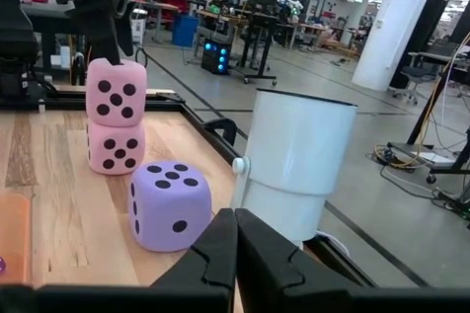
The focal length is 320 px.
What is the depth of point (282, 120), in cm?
31.1
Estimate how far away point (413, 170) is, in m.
2.906
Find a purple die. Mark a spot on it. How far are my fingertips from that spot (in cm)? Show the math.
Where the fingertips would meet: pixel (235, 220), depth ≈ 10.9 cm
Purple die: pixel (169, 194), depth ≈ 33.7 cm
Forward = object depth - fingertip depth = 33.7 - 10.9 = 22.8 cm
Right of the fingertips ≈ -4.7 cm
Down from the fingertips ≈ 1.1 cm
Distance = √(forward² + right² + down²) = √(22.8² + (-4.7)² + 1.1²) = 23.3 cm
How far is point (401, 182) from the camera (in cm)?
265.7
